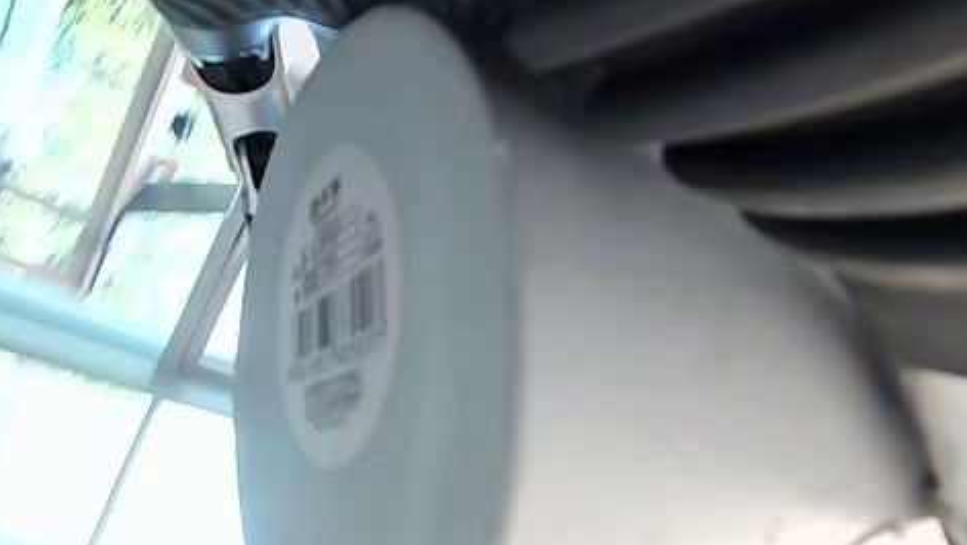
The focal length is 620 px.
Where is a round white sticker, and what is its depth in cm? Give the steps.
Pixel: (341, 279)
Edges: (337, 466), (343, 146)
Size in the image = √((343 − 337)² + (466 − 146)²) = 320 px
True size ≈ 3.9 cm
Depth = focal length × true size / size in the image = 620 × 3.9 / 320 = 7.6 cm
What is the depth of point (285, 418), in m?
0.09
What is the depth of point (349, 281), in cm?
7.6
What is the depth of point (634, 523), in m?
0.06
